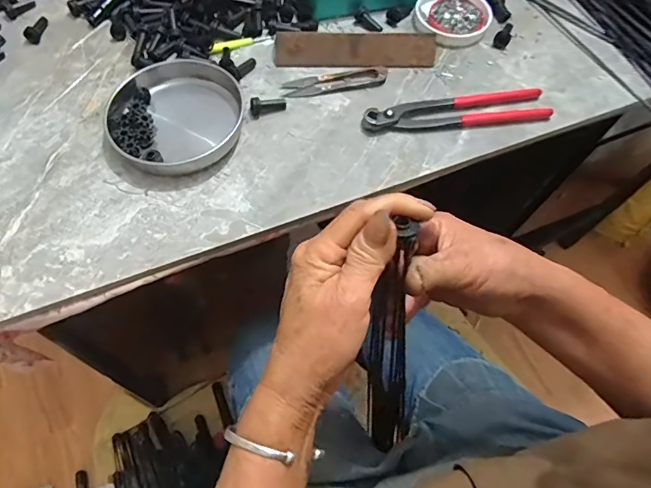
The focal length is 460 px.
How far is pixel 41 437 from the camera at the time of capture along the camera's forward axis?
1.055m

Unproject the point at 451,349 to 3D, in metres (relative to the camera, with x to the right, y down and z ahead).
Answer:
(0.158, 0.134, 0.610)

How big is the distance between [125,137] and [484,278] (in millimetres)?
364

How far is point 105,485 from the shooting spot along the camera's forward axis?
977 millimetres

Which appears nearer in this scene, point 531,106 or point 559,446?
point 559,446

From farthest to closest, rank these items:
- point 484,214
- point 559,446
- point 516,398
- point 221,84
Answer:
1. point 484,214
2. point 516,398
3. point 221,84
4. point 559,446

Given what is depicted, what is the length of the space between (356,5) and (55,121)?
1.256 ft

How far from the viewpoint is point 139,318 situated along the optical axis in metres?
1.012

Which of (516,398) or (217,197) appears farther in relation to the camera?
(516,398)

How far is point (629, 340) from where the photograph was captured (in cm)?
34.6

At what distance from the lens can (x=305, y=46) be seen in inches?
20.72

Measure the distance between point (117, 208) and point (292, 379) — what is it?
0.890ft

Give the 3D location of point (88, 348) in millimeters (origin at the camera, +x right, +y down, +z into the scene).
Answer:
(-513, 227, 957)

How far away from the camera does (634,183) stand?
1234 mm

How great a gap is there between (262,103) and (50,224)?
0.811 feet

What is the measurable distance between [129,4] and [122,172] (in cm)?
24.9

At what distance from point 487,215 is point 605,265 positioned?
709 mm

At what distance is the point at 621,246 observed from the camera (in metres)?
1.470

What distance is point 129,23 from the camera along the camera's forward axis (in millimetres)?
541

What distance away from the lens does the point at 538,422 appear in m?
0.524

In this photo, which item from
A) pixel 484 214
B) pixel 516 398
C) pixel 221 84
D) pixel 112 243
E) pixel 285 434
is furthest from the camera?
pixel 484 214

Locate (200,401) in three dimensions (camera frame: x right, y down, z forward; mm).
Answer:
(-307, 386, 1112)

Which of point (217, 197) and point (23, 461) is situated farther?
point (23, 461)
